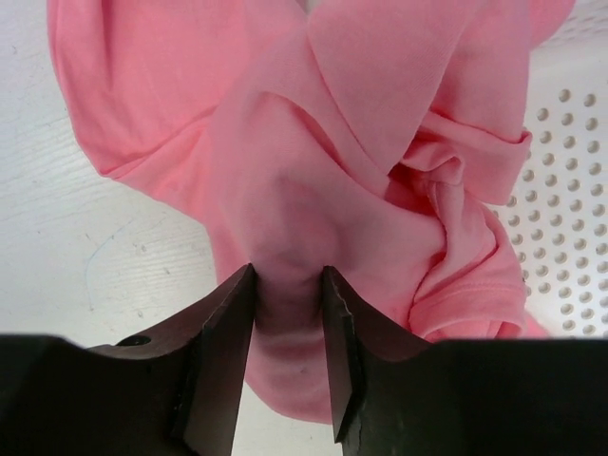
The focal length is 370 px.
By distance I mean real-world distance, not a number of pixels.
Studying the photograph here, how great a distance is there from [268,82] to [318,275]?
0.246 ft

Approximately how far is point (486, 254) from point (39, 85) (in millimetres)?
271

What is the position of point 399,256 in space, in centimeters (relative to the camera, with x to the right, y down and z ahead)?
(4.2, 1.0, 16.6)

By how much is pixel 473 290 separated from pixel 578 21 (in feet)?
0.45

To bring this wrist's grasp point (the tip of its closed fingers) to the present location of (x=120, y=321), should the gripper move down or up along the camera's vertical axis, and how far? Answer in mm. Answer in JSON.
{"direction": "down", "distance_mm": 51}

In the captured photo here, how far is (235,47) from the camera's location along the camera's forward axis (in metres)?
0.20

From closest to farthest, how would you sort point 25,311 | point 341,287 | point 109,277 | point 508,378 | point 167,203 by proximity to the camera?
point 508,378
point 341,287
point 167,203
point 109,277
point 25,311

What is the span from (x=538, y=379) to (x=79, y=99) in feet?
0.86

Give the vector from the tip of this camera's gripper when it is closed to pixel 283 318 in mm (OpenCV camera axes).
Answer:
(-2, 18, 3)

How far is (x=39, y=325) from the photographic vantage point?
0.29 m

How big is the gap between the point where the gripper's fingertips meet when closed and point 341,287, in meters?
0.04

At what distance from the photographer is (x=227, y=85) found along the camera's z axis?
20.6 centimetres

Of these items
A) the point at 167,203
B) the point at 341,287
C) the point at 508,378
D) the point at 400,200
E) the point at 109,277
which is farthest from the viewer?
the point at 109,277

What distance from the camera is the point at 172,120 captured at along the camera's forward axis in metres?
0.22

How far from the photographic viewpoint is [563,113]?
189 mm

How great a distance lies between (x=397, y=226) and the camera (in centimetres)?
15.5

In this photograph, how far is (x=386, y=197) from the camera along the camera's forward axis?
15.6 centimetres

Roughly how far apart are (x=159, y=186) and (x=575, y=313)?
273mm

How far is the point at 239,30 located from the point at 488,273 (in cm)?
17.7

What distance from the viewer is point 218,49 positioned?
20.1 cm

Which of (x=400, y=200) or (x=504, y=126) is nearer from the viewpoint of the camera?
(x=504, y=126)

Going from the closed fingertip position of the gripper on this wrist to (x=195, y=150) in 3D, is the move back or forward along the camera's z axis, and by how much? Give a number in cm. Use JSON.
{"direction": "forward", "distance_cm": 7.0}

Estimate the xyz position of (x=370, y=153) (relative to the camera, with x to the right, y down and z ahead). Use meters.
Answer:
(0.024, -0.029, 0.136)

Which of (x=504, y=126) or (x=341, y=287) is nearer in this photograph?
(x=341, y=287)

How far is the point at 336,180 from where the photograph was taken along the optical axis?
0.14 meters

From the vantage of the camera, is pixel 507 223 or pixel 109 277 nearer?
pixel 507 223

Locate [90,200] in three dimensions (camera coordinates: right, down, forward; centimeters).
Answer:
(-14.2, -2.2, 24.6)
